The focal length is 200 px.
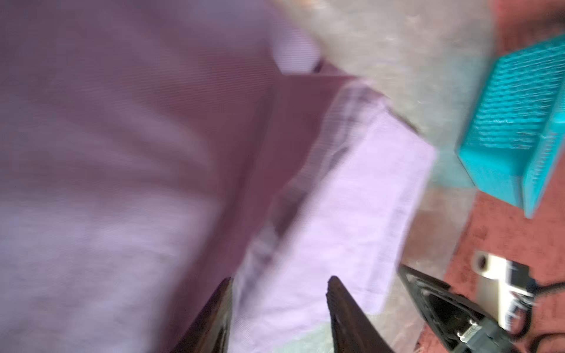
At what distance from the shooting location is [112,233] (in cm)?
11.3

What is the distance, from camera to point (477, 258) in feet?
0.982

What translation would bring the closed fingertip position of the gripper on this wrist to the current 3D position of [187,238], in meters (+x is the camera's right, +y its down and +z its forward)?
(-0.065, -0.009, 0.043)

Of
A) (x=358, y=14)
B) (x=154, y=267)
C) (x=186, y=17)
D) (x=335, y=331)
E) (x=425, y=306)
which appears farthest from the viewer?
(x=425, y=306)

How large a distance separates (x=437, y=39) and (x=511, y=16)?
0.252 metres

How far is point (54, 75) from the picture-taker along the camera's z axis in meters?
0.087

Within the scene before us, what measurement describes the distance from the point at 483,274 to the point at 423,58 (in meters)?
0.293

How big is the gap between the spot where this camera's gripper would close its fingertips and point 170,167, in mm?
91

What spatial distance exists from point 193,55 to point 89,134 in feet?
0.216

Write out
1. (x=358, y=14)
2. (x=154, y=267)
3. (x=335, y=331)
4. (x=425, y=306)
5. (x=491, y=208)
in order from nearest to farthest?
(x=335, y=331), (x=154, y=267), (x=358, y=14), (x=425, y=306), (x=491, y=208)

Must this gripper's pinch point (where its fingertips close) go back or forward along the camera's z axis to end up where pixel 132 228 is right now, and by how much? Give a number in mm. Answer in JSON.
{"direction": "forward", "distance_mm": 23}

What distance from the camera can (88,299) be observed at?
11.4 cm

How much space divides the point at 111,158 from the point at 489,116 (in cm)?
54.6

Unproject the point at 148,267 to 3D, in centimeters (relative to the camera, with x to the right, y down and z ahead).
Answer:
(-8.6, 5.6, 12.8)

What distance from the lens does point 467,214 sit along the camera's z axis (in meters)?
0.586

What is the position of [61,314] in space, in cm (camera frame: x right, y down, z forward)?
(-12.1, 7.2, 10.9)

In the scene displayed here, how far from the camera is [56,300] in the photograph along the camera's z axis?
0.106 metres

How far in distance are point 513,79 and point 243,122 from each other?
0.500 m

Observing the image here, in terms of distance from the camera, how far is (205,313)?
0.234ft

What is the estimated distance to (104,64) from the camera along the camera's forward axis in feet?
0.312

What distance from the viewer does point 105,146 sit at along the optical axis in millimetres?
103

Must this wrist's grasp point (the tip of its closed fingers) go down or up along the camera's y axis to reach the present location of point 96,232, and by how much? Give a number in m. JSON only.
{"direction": "up", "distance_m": 0.021}

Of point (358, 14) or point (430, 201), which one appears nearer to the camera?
point (358, 14)

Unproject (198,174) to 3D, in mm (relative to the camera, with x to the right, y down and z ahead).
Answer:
(-55, 0, 132)

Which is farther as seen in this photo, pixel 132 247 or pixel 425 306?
pixel 425 306

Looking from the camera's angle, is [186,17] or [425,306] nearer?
[186,17]

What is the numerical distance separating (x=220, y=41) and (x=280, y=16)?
48mm
